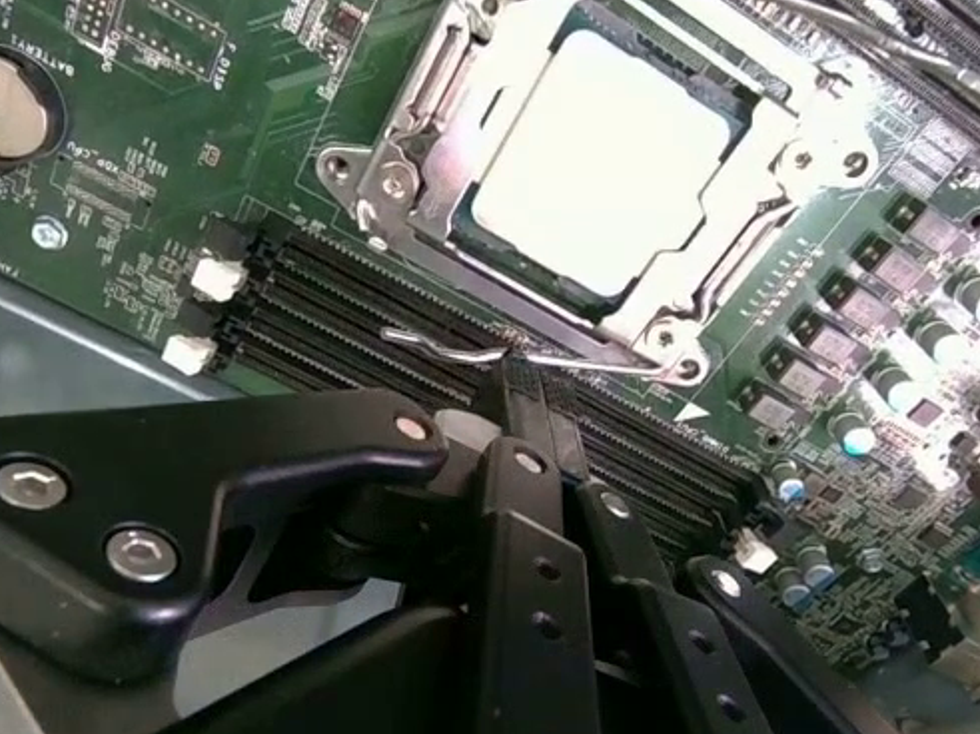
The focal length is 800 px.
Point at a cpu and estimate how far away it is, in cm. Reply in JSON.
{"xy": [613, 156], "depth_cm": 15.9}
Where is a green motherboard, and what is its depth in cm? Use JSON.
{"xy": [168, 106], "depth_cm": 16.5}
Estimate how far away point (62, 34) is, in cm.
15.8
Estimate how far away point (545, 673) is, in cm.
7.5
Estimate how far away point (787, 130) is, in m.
0.16
